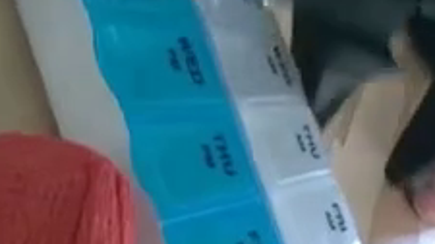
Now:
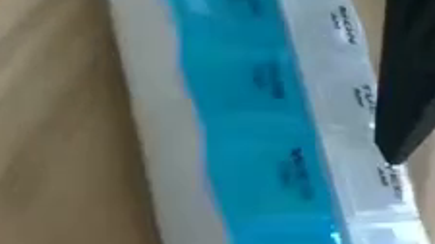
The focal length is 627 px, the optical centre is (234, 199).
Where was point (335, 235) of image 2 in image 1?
out of view
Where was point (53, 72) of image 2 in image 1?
hidden
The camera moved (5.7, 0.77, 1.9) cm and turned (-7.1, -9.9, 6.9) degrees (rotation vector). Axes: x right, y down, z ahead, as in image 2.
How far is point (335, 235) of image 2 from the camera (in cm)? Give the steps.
Match in image 1: out of view, so can't triangulate
Depth by eye ≈ 17.1 cm
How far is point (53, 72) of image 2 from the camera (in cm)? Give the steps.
Match in image 1: hidden, so can't triangulate
Depth by eye ≈ 17.2 cm
